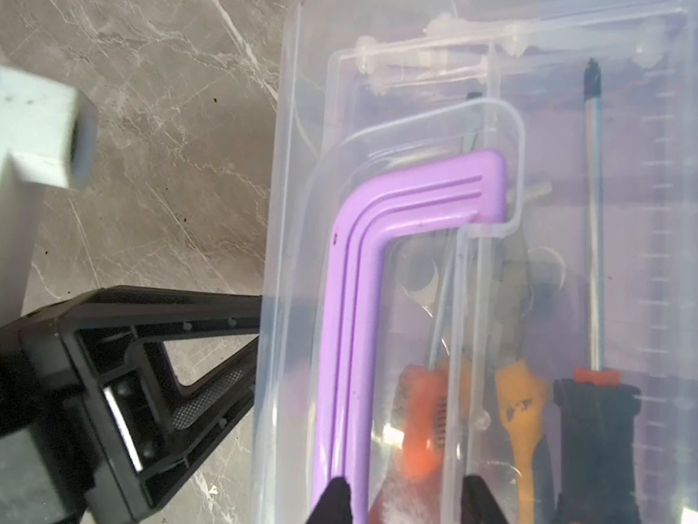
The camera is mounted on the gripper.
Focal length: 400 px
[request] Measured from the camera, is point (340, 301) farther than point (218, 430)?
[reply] No.
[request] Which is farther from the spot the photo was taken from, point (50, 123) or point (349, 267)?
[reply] Point (50, 123).
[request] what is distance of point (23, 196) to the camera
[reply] ~15.2 cm.
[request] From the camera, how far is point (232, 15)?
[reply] ~32.5 cm.
